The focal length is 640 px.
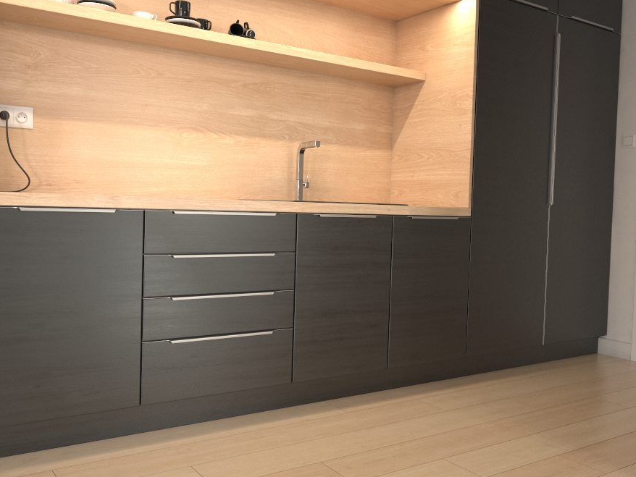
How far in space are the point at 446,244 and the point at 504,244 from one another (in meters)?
0.41

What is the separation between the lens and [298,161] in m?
3.15

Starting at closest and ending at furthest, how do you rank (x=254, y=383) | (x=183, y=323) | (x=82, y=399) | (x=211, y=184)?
(x=82, y=399)
(x=183, y=323)
(x=254, y=383)
(x=211, y=184)

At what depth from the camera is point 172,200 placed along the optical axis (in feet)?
7.52

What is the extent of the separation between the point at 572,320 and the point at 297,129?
6.21 ft

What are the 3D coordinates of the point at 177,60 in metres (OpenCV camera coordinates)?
(-0.63, -0.80, 2.88)

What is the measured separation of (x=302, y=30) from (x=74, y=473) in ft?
7.42

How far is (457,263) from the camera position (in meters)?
3.10

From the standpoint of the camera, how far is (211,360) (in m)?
2.41

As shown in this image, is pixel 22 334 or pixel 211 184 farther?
pixel 211 184

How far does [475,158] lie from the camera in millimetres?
3121

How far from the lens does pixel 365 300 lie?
2.80m

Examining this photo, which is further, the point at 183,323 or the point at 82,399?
the point at 183,323

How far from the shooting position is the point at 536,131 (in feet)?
11.0

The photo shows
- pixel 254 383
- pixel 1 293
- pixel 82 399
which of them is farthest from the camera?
pixel 254 383

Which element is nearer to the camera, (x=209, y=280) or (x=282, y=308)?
(x=209, y=280)

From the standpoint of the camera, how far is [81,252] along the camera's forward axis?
2129 mm

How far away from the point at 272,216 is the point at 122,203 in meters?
0.59

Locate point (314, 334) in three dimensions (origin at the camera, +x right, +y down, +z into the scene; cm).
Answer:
(-2, 39, 266)

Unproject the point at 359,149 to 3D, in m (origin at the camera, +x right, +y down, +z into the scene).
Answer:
(0.23, -0.48, 3.47)

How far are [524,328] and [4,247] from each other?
8.30ft

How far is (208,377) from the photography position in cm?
241

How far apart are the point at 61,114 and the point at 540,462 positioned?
2.24 metres
